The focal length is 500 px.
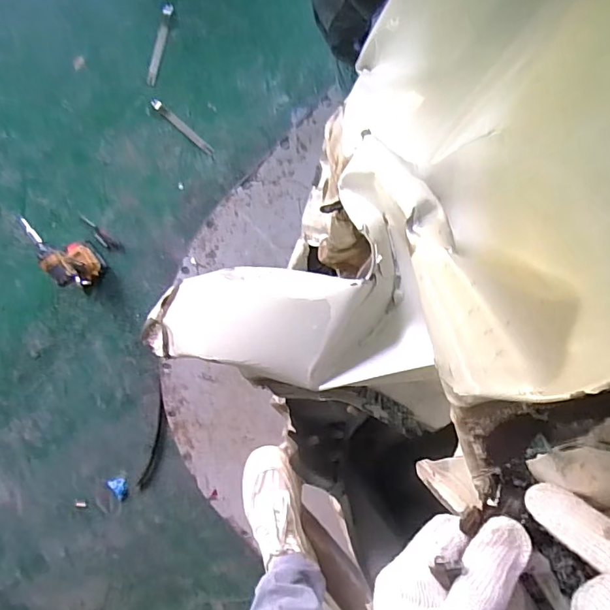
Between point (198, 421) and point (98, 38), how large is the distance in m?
1.13

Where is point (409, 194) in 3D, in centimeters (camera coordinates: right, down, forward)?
(6.5, -6.9, 31.2)

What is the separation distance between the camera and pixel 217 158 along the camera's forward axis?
1.48 m

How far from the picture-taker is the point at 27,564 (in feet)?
5.48

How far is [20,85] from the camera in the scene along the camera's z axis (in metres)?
1.45

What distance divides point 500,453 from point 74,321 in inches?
60.78

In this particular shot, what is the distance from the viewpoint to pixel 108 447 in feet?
5.39

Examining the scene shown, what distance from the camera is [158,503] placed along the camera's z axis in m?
1.66

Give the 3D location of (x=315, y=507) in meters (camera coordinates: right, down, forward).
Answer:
(0.021, 0.400, 0.983)

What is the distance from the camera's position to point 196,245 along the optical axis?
1.38 m

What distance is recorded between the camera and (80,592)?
173.6 cm

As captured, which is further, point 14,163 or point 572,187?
point 14,163

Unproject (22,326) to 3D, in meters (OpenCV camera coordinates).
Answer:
(-0.896, 0.067, 1.578)

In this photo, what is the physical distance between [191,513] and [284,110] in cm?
131.8

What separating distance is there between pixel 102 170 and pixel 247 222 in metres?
0.52

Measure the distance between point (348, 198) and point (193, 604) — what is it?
1.77m

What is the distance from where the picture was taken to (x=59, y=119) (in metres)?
1.45

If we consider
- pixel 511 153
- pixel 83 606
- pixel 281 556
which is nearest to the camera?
pixel 511 153

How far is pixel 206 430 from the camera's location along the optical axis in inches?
58.41

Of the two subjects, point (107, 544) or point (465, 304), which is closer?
point (465, 304)

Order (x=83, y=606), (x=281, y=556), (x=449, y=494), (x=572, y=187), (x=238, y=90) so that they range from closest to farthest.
1. (x=572, y=187)
2. (x=449, y=494)
3. (x=281, y=556)
4. (x=238, y=90)
5. (x=83, y=606)

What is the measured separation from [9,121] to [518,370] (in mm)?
1650

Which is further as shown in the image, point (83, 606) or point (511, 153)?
point (83, 606)
